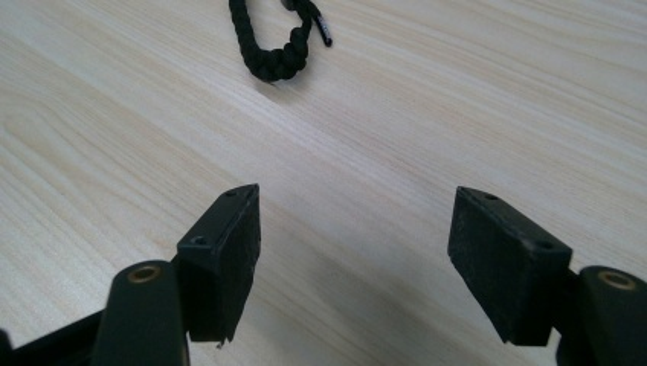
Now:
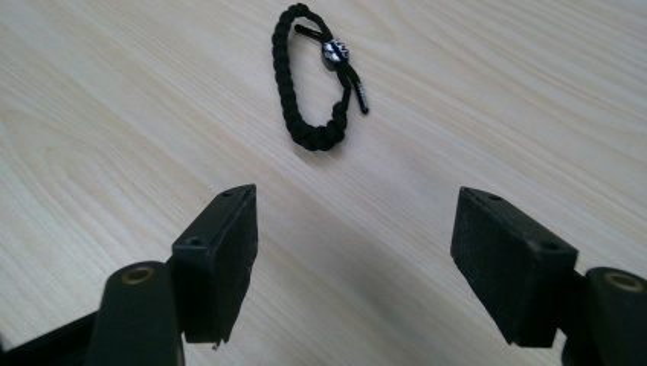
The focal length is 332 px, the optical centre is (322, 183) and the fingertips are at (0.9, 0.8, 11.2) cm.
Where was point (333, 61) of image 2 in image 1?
out of view
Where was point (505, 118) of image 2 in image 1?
[478, 39]
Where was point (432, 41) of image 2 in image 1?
out of view
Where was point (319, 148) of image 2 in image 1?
[280, 77]
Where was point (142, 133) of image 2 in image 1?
[91, 83]
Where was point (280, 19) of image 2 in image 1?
out of view
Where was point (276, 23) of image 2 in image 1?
out of view
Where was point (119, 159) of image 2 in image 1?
[64, 109]
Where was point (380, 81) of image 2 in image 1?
[343, 16]
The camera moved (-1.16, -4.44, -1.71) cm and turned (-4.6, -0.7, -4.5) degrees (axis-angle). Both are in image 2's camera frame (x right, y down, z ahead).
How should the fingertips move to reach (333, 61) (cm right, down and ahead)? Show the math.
Match in image 1: out of view, so can't triangulate
Estimated depth ≈ 18.1 cm
Right of the camera = (x − centre x) × depth ÷ focal length = (333 − 322) × 18.1 ÷ 332 = 0.6 cm
Down from the camera = (y − centre y) × depth ÷ focal length = (61 − 183) × 18.1 ÷ 332 = -6.7 cm
Offset = (right, down, depth) − fingertips = (0.6, -6.7, 18.1) − (0.9, 0.8, 11.2) = (-0.3, -7.5, 6.9) cm
Would closing now pinch that exact spot? no
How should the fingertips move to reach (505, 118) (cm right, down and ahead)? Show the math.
Match in image 1: (478, 39)
Lens distortion: small
Without the rotation = (478, 39) rotated by (4.6, 0.7, 4.5) degrees = (501, 19)
Disparity in y = 19 − 118 = -99 px
Pixels from centre = 19 − 183 = -164 px
Depth = (focal length × move down − pixels from centre × move ahead) ÷ disparity = (332 × (-4.44) − (-164) × (-1.71)) ÷ (-99) = (-1474.08 − 280.44) ÷ (-99) = -1754.52 ÷ (-99) = 17.7 cm
Right of the camera = (x − centre x) × depth ÷ focal length = (505 − 322) × 17.7 ÷ 332 = 9.8 cm
Down from the camera = (y − centre y) × depth ÷ focal length = (118 − 183) × 17.7 ÷ 332 = -3.5 cm
Offset = (right, down, depth) − fingertips = (9.8, -3.5, 17.7) − (0.9, 0.8, 11.2) = (8.9, -4.3, 6.5) cm
Would closing now pinch that exact spot? no
